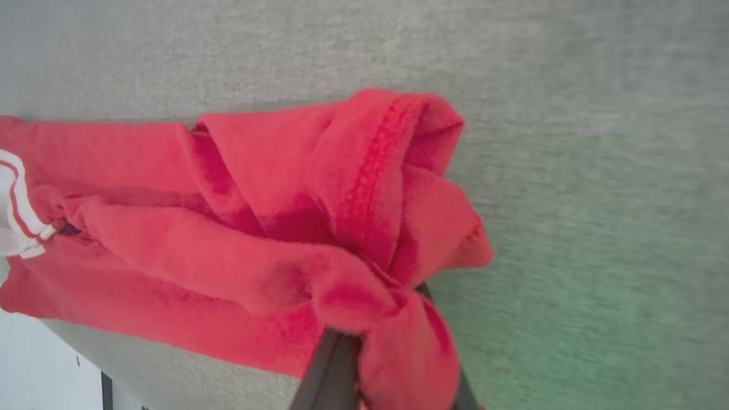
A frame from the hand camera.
### Find the distance between the surface at (x=117, y=48) and the camera. Roughly is fine.
About 205mm.

### Report the point-to-point distance between the surface at (x=622, y=12) and the surface at (x=699, y=357). Roughly is fine.
Around 106mm, point to point.

### What's the camera depth reading for the surface at (x=147, y=53)? Roughly is fine.
Looks like 189mm.

### Camera-to-surface at (x=107, y=81) range? Roughly is fine.
Around 213mm.

### What's the camera's distance to the surface at (x=622, y=12)? Roughly is fine.
The surface at (x=622, y=12) sits about 89mm away.

### In this photo, does the surface at (x=536, y=56) lie less than 200mm from the point the shot was taken from?
yes

### How far is the surface at (x=147, y=53) from the surface at (x=117, y=48)? Roughly is fine.
It's about 37mm.

